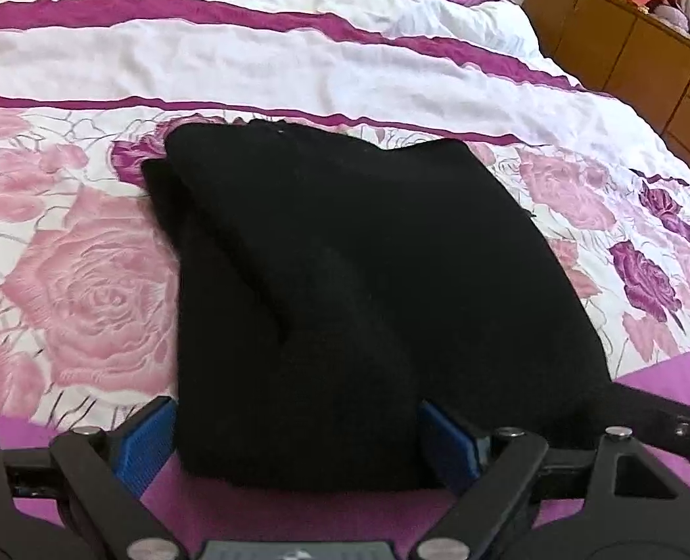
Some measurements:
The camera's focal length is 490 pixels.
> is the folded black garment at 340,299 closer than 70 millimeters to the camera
no
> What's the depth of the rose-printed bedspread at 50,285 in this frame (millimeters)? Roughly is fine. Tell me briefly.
205 millimeters, roughly.
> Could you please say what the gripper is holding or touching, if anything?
Its open jaws are at the near edge of the folded black fabric, but it isn't clear whether they are touching it.
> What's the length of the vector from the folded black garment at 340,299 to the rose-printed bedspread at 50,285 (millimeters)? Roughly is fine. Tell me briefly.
Estimated: 143 millimeters.
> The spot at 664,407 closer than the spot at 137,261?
yes
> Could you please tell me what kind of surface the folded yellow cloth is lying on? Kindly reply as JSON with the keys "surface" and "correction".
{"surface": "a bed with a floral bedspread", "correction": "The folded cloth is black, not yellow."}
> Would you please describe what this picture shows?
A folded piece of black fabric lies on a bed with a rose-patterned white, pink and purple cover, with a gripper's open jaws with blue pads in the foreground and wooden furniture in the top right corner.
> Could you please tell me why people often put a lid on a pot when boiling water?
A lid traps heat and steam, so the water boils faster and less energy is used.
